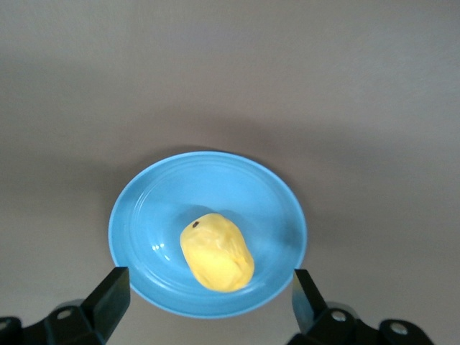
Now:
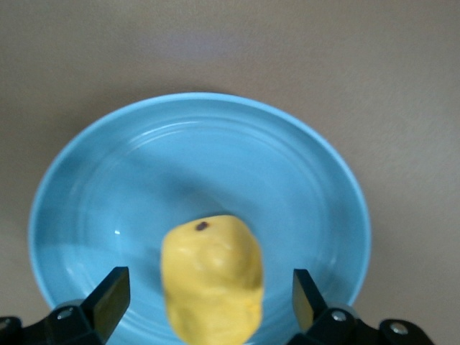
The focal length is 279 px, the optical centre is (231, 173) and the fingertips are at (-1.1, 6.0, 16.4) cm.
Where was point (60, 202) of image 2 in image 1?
[120, 233]
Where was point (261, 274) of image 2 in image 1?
[241, 244]
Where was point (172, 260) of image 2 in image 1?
[186, 247]
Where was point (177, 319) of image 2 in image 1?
[199, 276]
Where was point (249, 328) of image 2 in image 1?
[240, 272]
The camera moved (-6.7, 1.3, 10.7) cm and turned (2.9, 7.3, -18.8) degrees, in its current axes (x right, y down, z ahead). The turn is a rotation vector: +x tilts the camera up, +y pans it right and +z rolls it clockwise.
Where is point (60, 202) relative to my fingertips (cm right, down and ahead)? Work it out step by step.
Same point in image 1: (120, 233)
Lens distortion: small
Corrected for the turn = (120, 233) rotated by (-2.9, -7.3, 18.8) degrees = (58, 204)
Shift in x = 58 − 60 = -2 px, too small to triangulate
Depth ≈ 15.9 cm
Right of the camera ≈ -9.9 cm
Down from the camera ≈ 1.7 cm
Offset = (right, down, depth) − fingertips = (-9.9, 1.7, 15.9) − (-1.1, 6.0, 16.4) = (-8.8, -4.3, -0.5) cm
Between the fingers? no
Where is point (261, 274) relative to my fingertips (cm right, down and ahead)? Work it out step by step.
Same point in image 1: (241, 244)
Lens distortion: small
Corrected for the turn = (241, 244) rotated by (-2.9, -7.3, 18.8) degrees = (180, 253)
Shift in x = 180 − 261 = -81 px
Pixels from centre = 180 − 231 = -51 px
Depth = (focal length × move right − pixels from centre × move ahead) / shift = (279 × (-6.7) − (-51) × 10.7) / (-81) = (-1869.3 − (-545.7)) / (-81) = -1323.6 / (-81) = 16.3 cm
Right of the camera = (x − centre x) × depth / focal length = (261 − 231) × 16.3 / 279 = 1.8 cm
Down from the camera = (y − centre y) × depth / focal length = (274 − 173) × 16.3 / 279 = 5.9 cm
Offset = (right, down, depth) − fingertips = (1.8, 5.9, 16.3) − (-1.1, 6.0, 16.4) = (2.9, -0.1, -0.1) cm
Between the fingers? maybe
